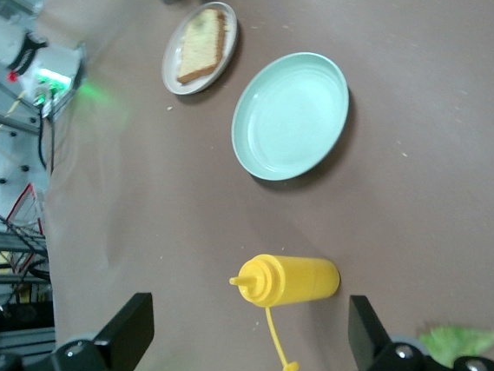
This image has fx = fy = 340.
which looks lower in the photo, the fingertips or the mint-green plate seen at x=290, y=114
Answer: the fingertips
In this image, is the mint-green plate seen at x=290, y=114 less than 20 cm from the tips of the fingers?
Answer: no
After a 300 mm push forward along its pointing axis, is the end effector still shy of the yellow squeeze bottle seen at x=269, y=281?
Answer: no
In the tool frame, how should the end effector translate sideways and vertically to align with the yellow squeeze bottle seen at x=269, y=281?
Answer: right 0.6 cm, down 4.4 cm
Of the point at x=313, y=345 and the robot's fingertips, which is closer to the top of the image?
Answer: the robot's fingertips
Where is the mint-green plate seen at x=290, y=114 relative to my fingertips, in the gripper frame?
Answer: right 3.6 cm, up 11.9 cm, forward 36.8 cm
